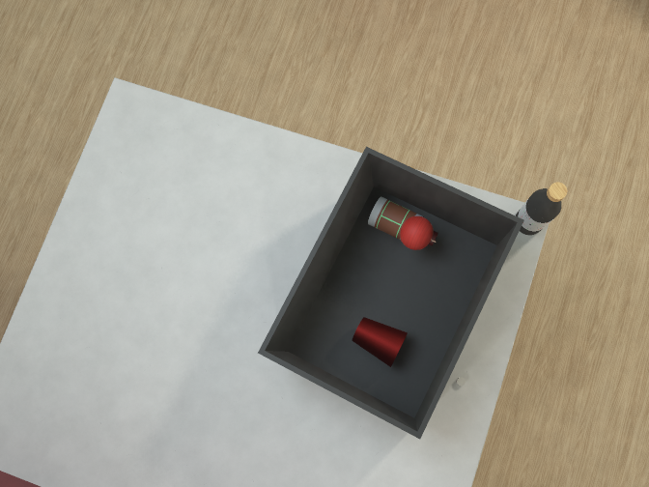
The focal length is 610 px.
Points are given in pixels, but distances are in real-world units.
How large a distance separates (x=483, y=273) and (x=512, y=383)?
2.605 ft

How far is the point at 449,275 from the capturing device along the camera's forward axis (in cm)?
121.7

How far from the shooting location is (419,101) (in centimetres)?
206.3

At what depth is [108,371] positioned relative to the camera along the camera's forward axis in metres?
1.271

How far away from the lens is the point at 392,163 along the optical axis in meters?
1.050

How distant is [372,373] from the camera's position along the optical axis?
120.1cm

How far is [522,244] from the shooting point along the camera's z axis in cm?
121.3

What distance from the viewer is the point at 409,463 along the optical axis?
1.164m

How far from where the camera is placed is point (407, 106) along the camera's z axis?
2.065 meters

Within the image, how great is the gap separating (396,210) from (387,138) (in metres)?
0.909

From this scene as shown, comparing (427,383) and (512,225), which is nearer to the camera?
(512,225)

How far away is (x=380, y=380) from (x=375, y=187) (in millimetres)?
394

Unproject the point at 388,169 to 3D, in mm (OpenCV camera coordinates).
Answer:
(117, -134, 1094)

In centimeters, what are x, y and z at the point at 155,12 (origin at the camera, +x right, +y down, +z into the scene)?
(-61.2, -84.0, 224.8)

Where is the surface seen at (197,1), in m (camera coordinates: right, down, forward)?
(-0.457, -0.878, 2.235)

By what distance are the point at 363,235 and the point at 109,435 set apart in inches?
25.57

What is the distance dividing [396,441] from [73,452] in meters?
0.645

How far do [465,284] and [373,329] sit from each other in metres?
0.217

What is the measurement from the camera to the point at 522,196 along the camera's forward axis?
1.960 meters
